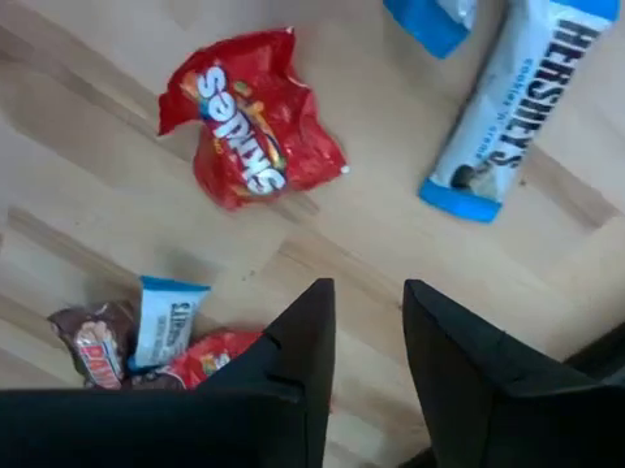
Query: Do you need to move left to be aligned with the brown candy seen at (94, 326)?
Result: Yes
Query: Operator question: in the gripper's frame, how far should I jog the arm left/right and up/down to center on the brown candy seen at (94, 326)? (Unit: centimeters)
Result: 14.4 centimeters to the left, 7.4 centimeters down
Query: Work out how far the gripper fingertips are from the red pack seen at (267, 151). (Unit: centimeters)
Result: 8.4 centimeters
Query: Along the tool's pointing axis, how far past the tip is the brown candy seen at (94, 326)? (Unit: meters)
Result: 0.100 meters
